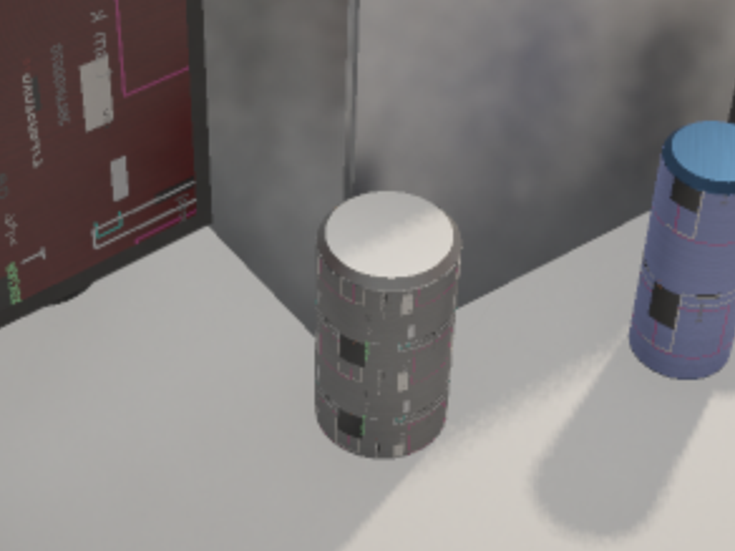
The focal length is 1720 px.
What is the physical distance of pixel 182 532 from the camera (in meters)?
0.806

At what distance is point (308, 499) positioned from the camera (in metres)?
0.822

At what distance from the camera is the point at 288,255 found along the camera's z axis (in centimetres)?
88.5

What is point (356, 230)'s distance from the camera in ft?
2.555

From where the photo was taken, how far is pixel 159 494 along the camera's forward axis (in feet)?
2.696
